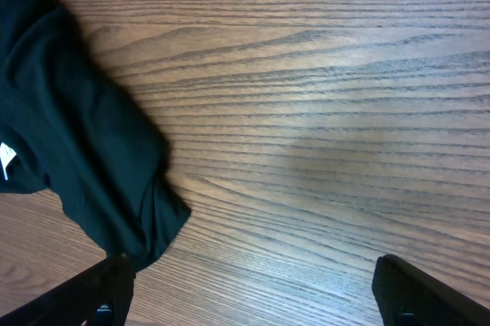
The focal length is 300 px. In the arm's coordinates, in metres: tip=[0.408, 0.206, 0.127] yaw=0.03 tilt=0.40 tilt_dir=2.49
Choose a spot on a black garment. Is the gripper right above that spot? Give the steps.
Black garment: at (47, 107)
Where the gripper would land: (310, 178)
Error right in the image ≈ -0.207 m
Error up in the image ≈ 0.051 m
Image right, in the arm's axes = (cos(yaw), sin(yaw)) = (cos(0.03), sin(0.03)) = (1.000, 0.030)
Image up, in the arm's axes = (-sin(yaw), cos(yaw)) = (-0.030, 1.000)
Move = error right * image right + error up * image up = -0.207 * (1.000, 0.030) + 0.051 * (-0.030, 1.000) = (-0.209, 0.045) m
New position = tip + move = (0.408, 0.206) + (-0.209, 0.045) = (0.199, 0.251) m
Distance to move = sqrt((-0.209)^2 + 0.045^2) = 0.214 m
Lined up (within 0.02 m)? 0.214 >= 0.02, so no
